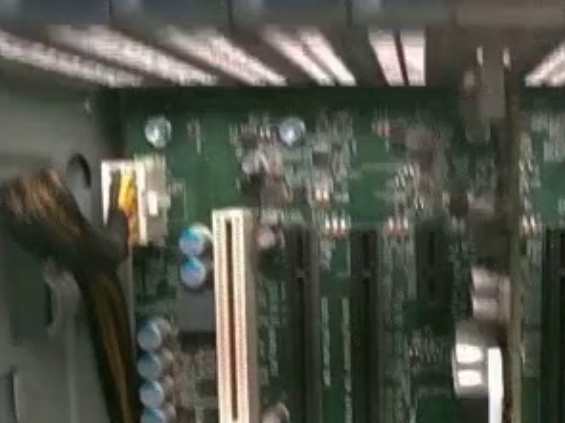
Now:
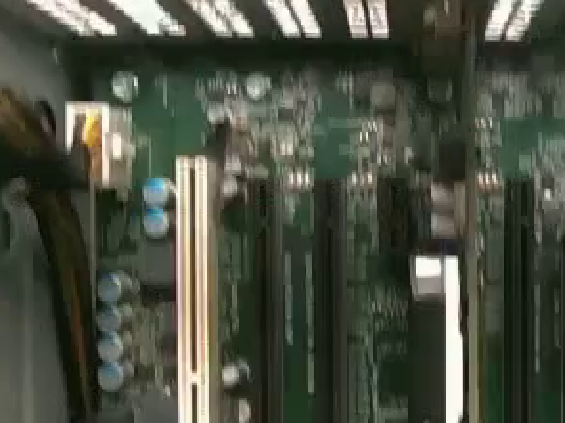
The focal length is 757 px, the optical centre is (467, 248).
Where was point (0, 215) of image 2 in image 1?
[42, 288]
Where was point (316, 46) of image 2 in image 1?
[351, 91]
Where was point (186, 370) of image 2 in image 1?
[227, 419]
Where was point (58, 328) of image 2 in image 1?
[101, 377]
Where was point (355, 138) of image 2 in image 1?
[391, 183]
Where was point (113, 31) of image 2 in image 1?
[145, 83]
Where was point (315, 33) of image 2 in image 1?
[349, 82]
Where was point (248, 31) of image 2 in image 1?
[281, 82]
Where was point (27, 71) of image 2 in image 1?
[61, 130]
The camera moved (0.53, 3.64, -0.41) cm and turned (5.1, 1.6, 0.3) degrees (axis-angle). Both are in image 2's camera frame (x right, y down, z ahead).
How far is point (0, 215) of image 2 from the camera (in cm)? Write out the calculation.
Same point in image 1: (42, 288)
Lens distortion: small
Without the rotation = (42, 288) rotated by (-5.1, -1.6, -0.3) degrees = (10, 360)
Parallax in y = 360 - 215 = 145 px
Pixels from centre = 360 - 248 = 112 px
Depth = (focal length * move down - pixels from centre * move ahead) / parallax = (757 * 3.64 - 112 * (-0.41)) / 145 = (2755.48 - (-45.92)) / 145 = 2801.4 / 145 = 19.3 cm
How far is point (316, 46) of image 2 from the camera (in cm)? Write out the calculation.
Same point in image 1: (351, 91)
Lens distortion: small
Without the rotation = (351, 91) rotated by (-5.1, -1.6, -0.3) degrees = (330, 160)
Parallax in y = 160 - 46 = 114 px
Pixels from centre = 160 - 248 = -88 px
Depth = (focal length * move down - pixels from centre * move ahead) / parallax = (757 * 3.64 - (-88) * (-0.41)) / 114 = (2755.48 - 36.08) / 114 = 2719.4 / 114 = 23.9 cm
